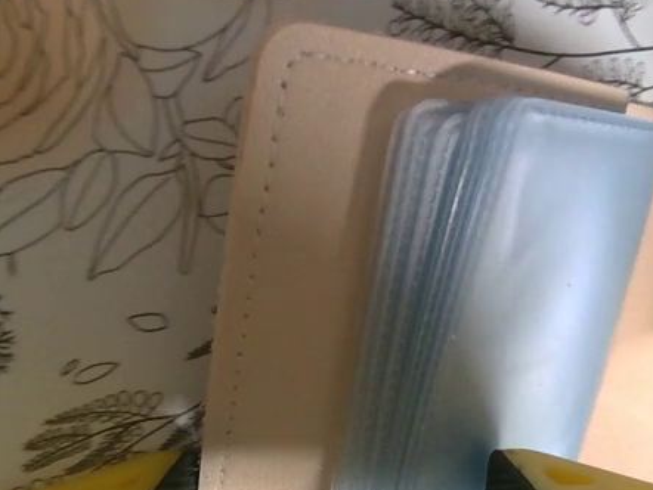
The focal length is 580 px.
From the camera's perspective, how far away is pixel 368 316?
90 mm

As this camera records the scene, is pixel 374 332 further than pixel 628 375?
No

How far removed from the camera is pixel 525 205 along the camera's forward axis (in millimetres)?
91

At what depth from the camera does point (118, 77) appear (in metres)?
0.072

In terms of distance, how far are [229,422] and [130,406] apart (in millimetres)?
15

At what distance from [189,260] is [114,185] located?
1.5 centimetres

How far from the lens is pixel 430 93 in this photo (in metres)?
0.088

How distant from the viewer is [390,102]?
8.5 centimetres

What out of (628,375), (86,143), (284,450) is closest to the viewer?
(86,143)

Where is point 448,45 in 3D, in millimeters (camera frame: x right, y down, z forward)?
(20, -32, 93)

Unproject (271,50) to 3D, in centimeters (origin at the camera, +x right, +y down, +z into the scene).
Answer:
(-0.7, -2.6, 7.9)

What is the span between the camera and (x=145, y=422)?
88 mm

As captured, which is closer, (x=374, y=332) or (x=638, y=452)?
(x=374, y=332)

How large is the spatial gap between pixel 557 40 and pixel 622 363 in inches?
3.22

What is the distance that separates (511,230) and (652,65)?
56 mm

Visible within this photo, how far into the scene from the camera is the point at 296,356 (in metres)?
0.090

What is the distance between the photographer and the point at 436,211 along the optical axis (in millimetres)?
87

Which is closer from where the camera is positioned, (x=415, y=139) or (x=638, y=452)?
(x=415, y=139)

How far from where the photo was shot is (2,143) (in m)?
0.069

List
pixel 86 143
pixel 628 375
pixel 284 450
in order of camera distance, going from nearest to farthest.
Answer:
pixel 86 143 → pixel 284 450 → pixel 628 375

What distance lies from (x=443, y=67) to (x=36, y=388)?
76mm

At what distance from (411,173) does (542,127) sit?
0.022 metres

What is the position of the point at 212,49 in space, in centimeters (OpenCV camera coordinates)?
(-1.5, -2.6, 7.7)
